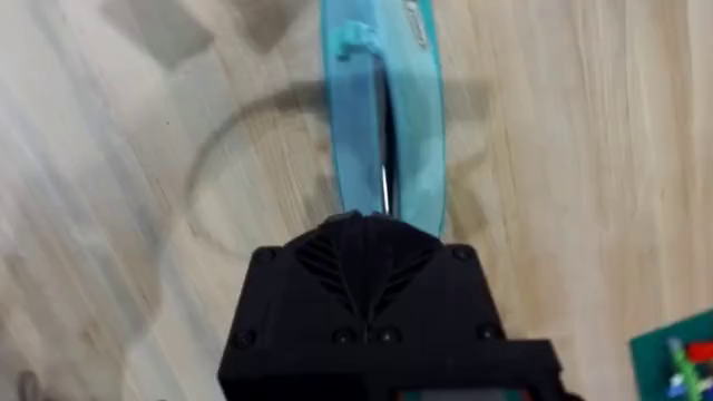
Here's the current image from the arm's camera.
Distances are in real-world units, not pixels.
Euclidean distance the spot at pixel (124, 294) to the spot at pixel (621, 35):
18.4 in.
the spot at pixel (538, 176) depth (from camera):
13.9 in.
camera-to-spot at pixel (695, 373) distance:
15.3 in.
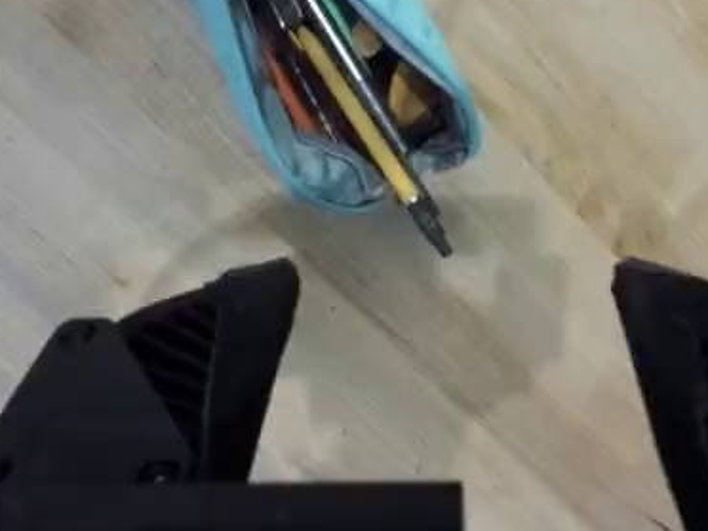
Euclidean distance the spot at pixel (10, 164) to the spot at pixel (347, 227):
7.0 in.
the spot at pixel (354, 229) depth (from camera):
16.1 in.
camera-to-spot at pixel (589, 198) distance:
16.5 in.
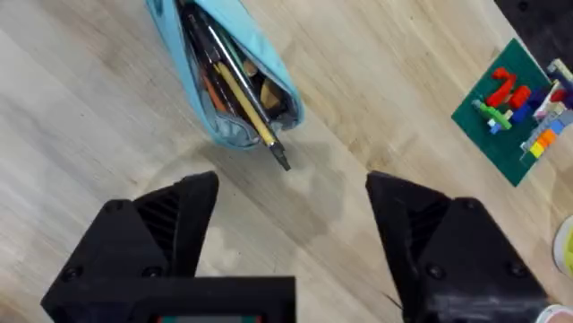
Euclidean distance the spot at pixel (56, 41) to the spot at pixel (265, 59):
9.1 in.
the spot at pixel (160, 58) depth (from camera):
14.8 in.
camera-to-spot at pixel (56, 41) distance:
13.8 in.
